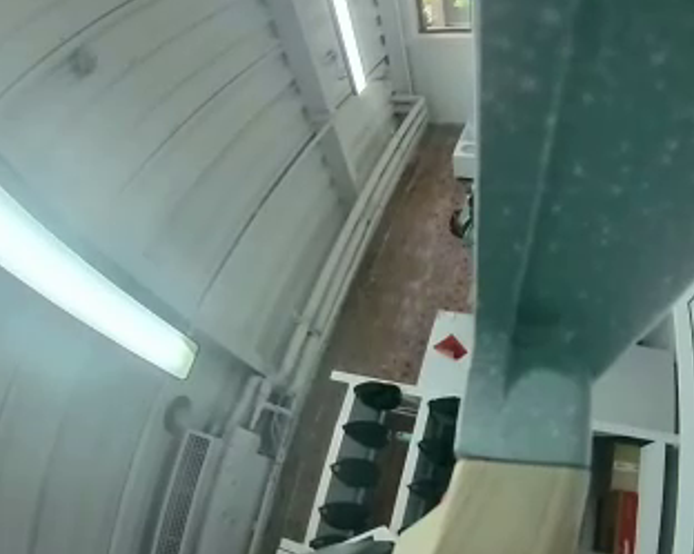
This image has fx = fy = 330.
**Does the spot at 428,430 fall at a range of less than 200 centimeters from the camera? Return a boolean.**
true

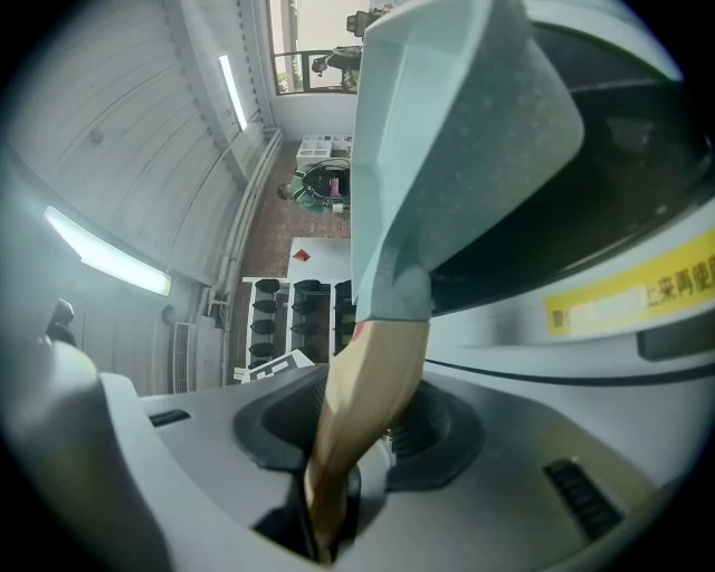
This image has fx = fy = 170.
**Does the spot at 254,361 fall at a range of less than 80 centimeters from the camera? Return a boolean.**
false

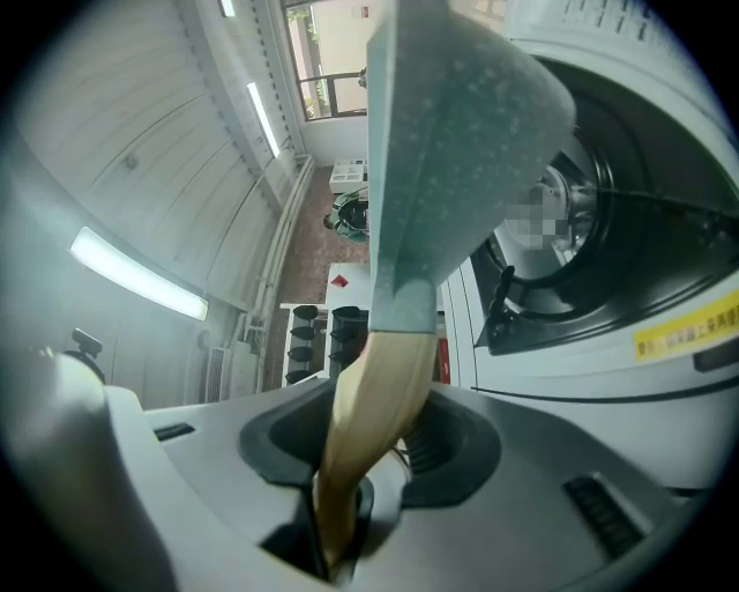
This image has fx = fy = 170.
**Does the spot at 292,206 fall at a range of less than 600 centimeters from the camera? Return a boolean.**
true

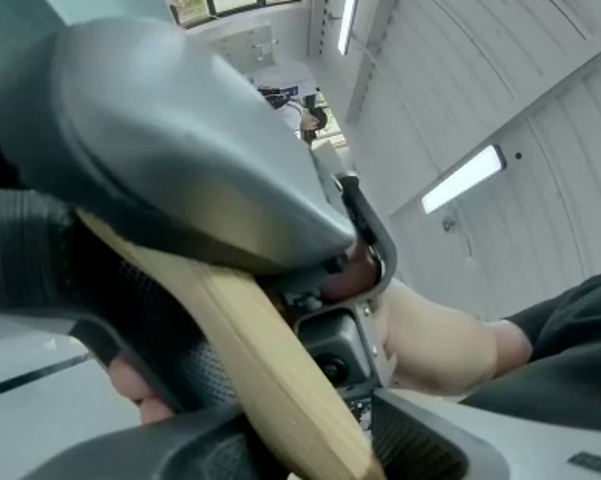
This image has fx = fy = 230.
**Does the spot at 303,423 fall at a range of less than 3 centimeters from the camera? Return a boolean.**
false

